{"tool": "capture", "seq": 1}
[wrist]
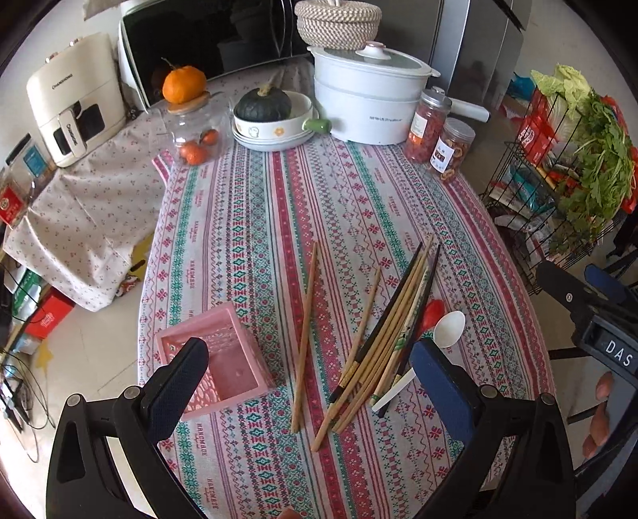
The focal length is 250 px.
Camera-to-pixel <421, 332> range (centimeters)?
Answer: 27.3
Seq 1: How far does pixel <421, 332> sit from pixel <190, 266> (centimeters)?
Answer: 31.8
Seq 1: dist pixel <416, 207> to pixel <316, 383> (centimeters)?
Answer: 30.7
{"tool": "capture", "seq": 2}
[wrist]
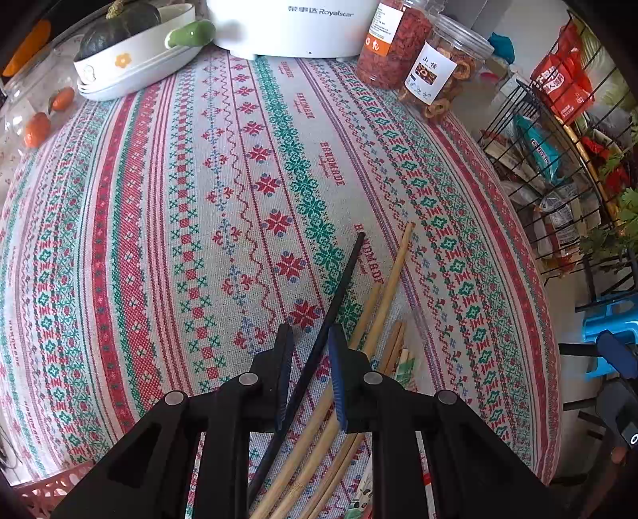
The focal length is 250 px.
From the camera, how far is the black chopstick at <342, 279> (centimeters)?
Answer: 14.0
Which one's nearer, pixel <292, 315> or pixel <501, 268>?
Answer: pixel <292, 315>
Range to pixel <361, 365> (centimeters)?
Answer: 8.8
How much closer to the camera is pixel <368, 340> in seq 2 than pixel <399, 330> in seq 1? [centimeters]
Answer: 14.1
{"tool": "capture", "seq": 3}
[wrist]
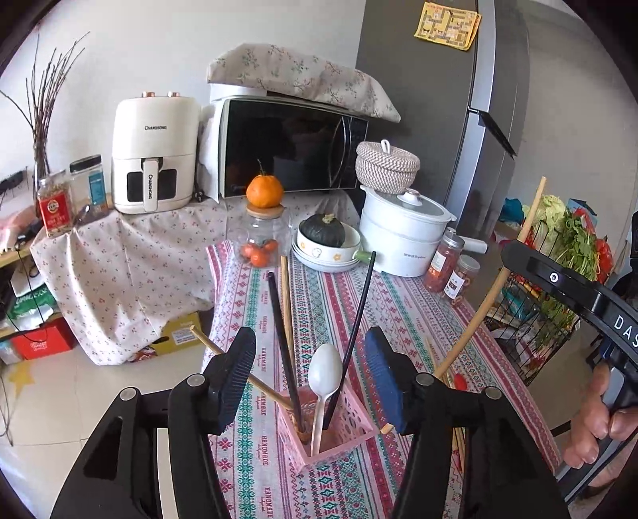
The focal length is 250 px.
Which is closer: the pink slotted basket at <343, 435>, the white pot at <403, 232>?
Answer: pink slotted basket
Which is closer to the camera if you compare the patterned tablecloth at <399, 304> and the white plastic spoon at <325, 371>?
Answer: white plastic spoon
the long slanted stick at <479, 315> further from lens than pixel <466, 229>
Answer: no
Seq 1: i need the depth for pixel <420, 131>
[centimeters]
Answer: 36.3
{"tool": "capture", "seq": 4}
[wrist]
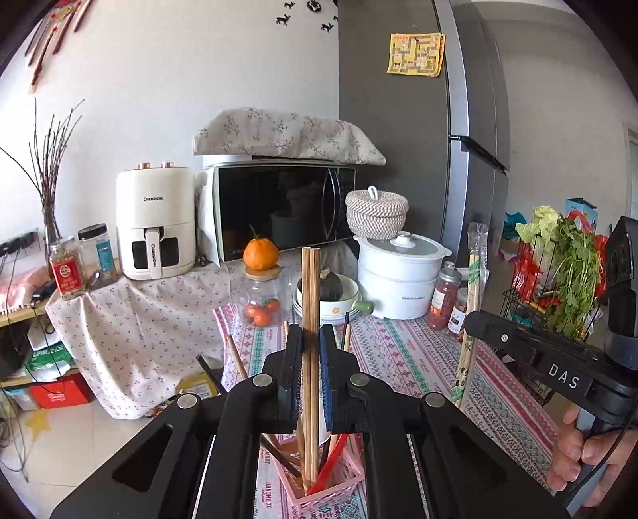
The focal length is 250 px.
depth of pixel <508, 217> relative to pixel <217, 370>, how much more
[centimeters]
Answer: 141.1
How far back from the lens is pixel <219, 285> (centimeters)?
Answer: 66.5
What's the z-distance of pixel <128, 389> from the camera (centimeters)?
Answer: 46.6
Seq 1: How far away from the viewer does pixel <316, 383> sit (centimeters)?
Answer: 25.0
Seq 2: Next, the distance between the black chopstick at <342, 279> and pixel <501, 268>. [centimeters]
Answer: 14.8
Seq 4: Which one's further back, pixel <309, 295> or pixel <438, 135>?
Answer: pixel <438, 135>
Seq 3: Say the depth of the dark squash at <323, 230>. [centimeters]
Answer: 53.8
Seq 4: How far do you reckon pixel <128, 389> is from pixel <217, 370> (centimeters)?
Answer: 29.7
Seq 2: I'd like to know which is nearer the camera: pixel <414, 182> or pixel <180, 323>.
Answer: pixel <180, 323>
